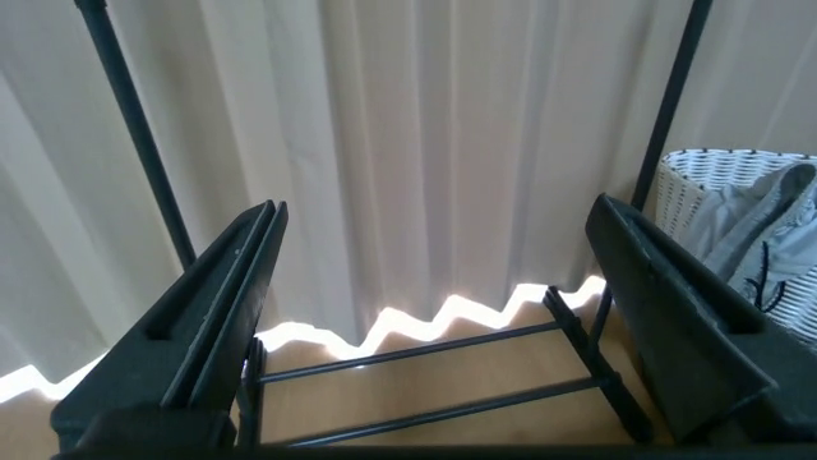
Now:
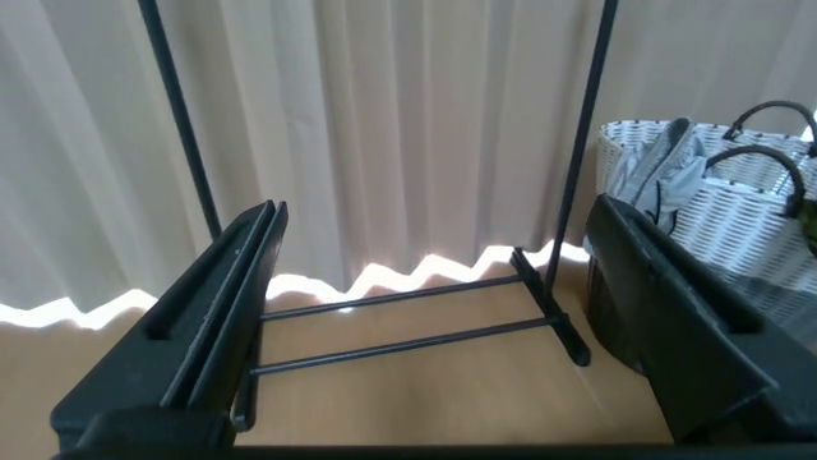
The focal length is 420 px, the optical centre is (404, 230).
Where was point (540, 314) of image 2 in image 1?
[586, 373]
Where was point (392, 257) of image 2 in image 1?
[410, 300]
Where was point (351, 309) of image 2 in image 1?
[366, 367]
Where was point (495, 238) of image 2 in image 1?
[528, 276]
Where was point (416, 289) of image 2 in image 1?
[440, 339]
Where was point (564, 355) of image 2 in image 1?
[619, 429]
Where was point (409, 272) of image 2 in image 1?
[430, 318]
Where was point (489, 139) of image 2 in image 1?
[526, 172]
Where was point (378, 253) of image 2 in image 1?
[394, 295]
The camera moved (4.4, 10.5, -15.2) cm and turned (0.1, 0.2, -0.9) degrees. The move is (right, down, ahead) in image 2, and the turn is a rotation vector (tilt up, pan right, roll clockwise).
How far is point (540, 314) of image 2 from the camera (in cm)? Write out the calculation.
Match in image 1: (586, 373)
Lens distortion: small
With the camera's turn undone = (586, 373) rotated by (-0.1, -0.2, 0.9) degrees = (582, 376)
Parallax in y = 376 − 314 = 62 px
Pixels from centre = 376 − 230 = 146 px
Depth = (focal length × move down − pixels from centre × move ahead) / parallax = (420 × 10.5 − 146 × (-15.2)) / 62 = (4410 − (-2219.2)) / 62 = 6629.2 / 62 = 106.9 cm
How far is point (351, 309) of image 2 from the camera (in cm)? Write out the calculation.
Match in image 1: (366, 367)
Lens distortion: small
With the camera's turn undone = (366, 367) rotated by (-0.1, -0.2, 0.9) degrees = (362, 367)
Parallax in y = 367 − 309 = 58 px
Pixels from centre = 367 − 230 = 137 px
Depth = (focal length × move down − pixels from centre × move ahead) / parallax = (420 × 10.5 − 137 × (-15.2)) / 58 = (4410 − (-2082.4)) / 58 = 6492.4 / 58 = 111.9 cm
